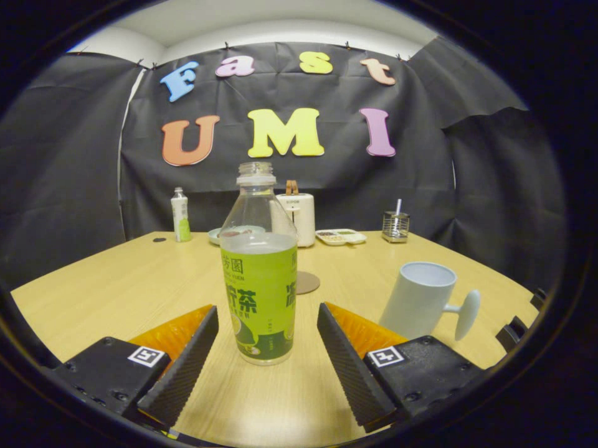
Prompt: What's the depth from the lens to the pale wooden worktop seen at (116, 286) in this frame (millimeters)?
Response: About 238 mm

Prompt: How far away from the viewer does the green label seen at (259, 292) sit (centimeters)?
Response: About 12.9 cm

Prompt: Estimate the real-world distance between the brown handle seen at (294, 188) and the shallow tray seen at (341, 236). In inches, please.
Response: About 9.2 in

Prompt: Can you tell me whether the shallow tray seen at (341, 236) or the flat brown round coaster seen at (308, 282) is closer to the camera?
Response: The flat brown round coaster

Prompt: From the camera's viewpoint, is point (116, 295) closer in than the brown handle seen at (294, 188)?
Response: Yes

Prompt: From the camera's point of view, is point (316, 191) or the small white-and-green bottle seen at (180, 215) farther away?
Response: Point (316, 191)

